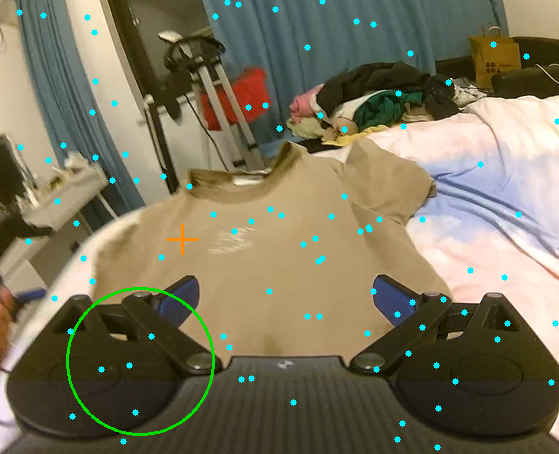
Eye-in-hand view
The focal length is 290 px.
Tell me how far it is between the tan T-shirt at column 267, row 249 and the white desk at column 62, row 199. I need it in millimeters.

1401

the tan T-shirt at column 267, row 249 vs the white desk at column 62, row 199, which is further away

white desk

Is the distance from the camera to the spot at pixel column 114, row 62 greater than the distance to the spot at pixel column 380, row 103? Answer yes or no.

Yes

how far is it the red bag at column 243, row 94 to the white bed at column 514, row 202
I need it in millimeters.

1073

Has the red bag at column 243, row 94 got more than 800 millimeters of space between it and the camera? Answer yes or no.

Yes

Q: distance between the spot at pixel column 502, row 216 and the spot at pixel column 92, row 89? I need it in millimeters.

2115

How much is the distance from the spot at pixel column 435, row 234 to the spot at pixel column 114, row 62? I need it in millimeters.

1944

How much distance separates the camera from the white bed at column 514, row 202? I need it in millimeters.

262

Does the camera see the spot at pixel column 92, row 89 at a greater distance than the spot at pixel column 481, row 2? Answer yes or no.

Yes

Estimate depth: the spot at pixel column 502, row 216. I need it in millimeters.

259

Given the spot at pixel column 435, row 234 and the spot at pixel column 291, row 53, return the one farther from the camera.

spot at pixel column 291, row 53

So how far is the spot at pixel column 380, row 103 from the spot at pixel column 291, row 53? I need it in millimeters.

613

